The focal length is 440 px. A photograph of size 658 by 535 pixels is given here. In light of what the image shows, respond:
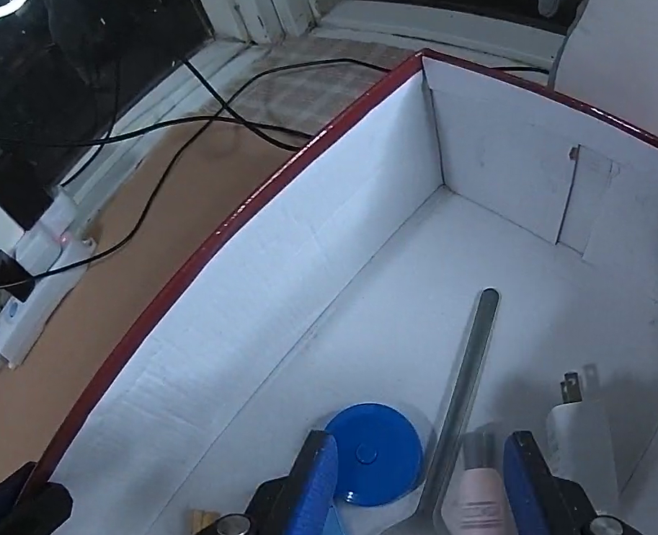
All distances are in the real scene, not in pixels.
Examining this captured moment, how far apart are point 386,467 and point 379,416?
25 mm

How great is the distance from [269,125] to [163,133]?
0.13 meters

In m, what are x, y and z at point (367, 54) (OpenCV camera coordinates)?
(0.029, -0.209, 0.400)

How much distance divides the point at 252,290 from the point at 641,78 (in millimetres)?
215

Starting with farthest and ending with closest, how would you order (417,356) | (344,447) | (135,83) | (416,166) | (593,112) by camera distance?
1. (135,83)
2. (416,166)
3. (417,356)
4. (344,447)
5. (593,112)

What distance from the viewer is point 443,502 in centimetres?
17.6

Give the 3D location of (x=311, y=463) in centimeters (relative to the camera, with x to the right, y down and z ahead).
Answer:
(-0.5, 4.6, 9.8)

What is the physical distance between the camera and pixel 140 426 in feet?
0.59

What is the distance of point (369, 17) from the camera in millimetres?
418

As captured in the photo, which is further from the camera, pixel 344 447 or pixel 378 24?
pixel 378 24

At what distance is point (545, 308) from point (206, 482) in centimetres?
20.8

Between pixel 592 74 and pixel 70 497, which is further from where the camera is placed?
pixel 592 74

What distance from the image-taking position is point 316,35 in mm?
451

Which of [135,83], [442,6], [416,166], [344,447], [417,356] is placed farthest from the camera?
[135,83]

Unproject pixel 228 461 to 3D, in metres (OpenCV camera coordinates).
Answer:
(-0.058, 0.102, 0.221)

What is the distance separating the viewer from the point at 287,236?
198mm

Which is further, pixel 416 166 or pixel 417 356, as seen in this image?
pixel 416 166

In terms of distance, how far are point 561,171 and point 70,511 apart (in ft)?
0.90

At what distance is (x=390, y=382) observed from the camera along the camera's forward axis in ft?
0.71

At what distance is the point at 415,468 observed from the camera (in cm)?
17.9

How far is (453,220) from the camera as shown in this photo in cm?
25.9

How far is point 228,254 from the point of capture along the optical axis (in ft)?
0.58

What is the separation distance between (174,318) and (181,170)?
245 millimetres
